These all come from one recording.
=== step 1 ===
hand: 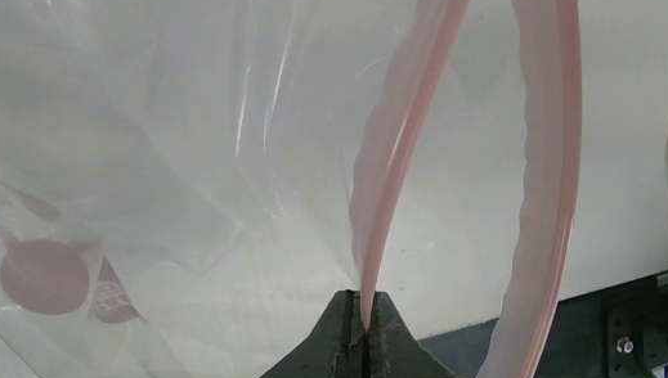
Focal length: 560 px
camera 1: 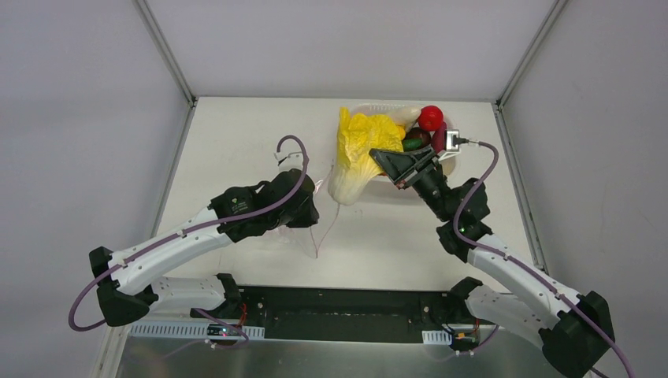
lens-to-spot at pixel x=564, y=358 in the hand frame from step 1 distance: 427 mm
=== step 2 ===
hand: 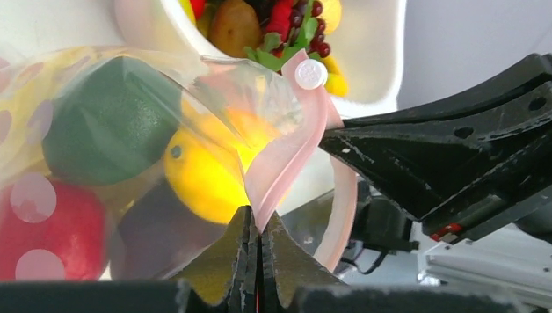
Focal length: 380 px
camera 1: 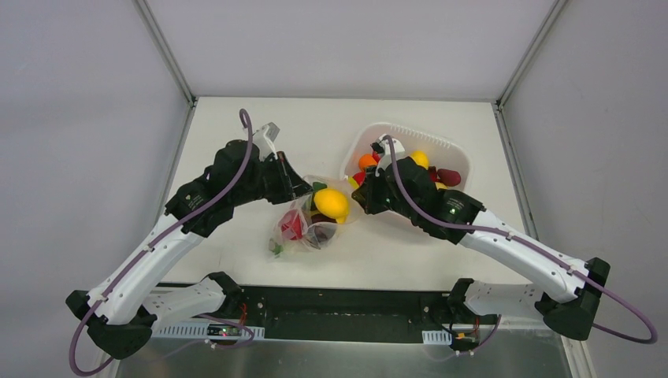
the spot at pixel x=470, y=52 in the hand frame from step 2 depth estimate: 694 mm
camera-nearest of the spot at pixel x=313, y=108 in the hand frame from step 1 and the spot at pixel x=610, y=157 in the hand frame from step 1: The spot at pixel x=313, y=108 in the hand frame from step 1
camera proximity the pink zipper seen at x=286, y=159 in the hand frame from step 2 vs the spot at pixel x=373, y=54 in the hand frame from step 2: The pink zipper seen at x=286, y=159 in the hand frame from step 2
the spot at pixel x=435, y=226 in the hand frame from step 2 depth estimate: 222 mm
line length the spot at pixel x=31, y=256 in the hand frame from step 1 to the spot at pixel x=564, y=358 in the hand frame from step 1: 387 mm
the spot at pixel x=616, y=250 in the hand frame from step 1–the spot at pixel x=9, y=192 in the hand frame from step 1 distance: 424 mm
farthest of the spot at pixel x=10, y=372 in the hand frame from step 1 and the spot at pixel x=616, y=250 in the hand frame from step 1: The spot at pixel x=616, y=250 in the hand frame from step 1
